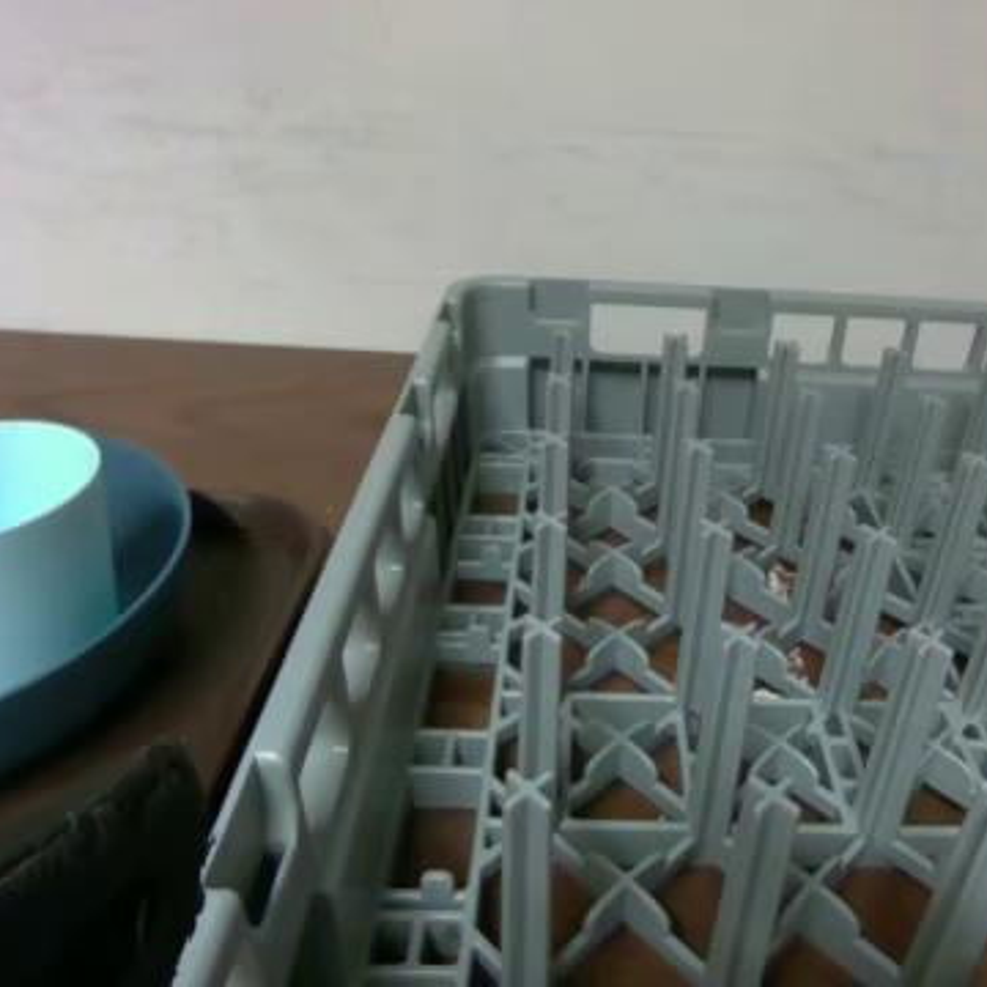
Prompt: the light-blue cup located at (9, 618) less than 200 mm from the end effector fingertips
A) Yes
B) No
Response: B)

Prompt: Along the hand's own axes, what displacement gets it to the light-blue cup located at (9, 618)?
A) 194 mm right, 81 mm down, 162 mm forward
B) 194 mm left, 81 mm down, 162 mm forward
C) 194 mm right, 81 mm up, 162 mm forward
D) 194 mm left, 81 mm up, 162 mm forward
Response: B)

